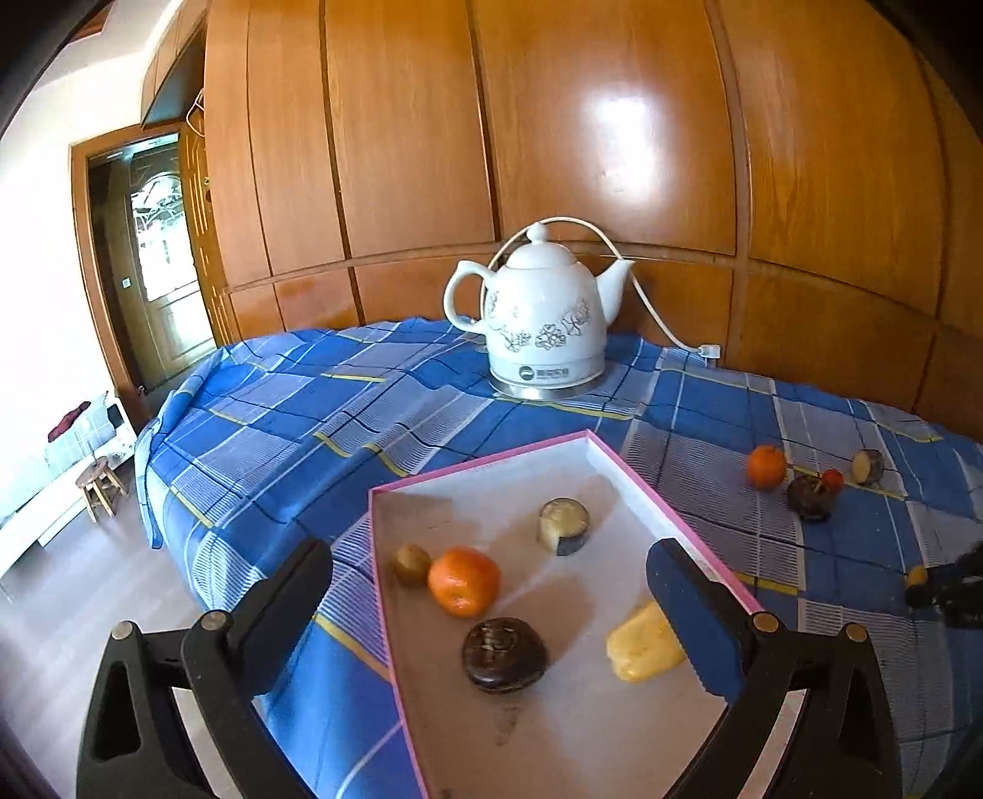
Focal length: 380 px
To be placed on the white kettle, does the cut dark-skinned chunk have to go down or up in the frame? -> up
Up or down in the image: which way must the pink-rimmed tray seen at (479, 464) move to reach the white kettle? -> up
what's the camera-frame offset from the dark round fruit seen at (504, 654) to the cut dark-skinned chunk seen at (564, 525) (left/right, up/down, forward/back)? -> 42 mm to the right / 49 mm up / 73 mm forward
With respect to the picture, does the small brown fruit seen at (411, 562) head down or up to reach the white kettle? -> up
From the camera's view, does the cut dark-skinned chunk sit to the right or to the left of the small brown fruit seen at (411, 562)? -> right
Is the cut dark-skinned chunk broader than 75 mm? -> no
